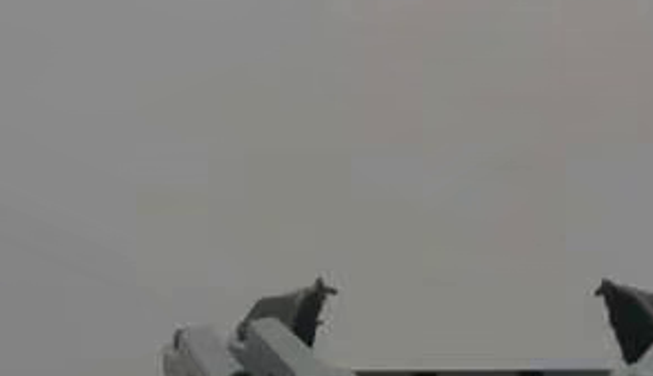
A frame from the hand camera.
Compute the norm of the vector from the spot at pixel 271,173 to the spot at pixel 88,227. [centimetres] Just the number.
17.3

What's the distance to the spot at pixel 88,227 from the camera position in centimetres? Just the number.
71.7

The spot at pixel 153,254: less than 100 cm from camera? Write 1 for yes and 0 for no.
1

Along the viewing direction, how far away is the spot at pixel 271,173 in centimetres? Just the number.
71.5

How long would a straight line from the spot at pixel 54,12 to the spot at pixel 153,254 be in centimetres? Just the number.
24.0

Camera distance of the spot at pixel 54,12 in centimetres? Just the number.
70.2

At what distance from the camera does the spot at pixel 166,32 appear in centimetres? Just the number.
70.5

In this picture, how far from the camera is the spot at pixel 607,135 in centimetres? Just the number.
71.9

